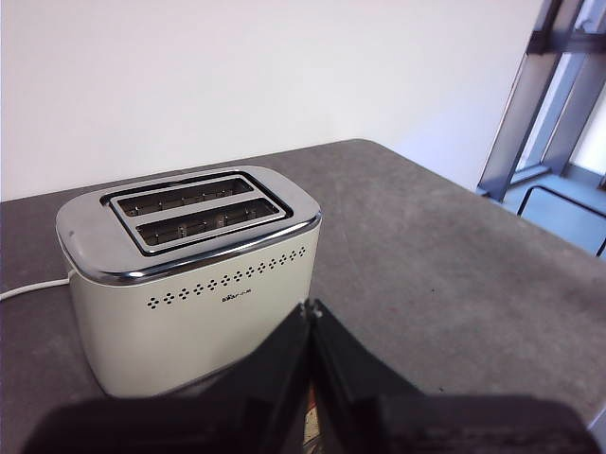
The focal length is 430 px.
The arm's lateral step to align the jaws with the toaster @ (190,264) is 10 cm left.
Only counting the approach direction, the toaster @ (190,264) is forward of the fingertip plane by 22 cm.
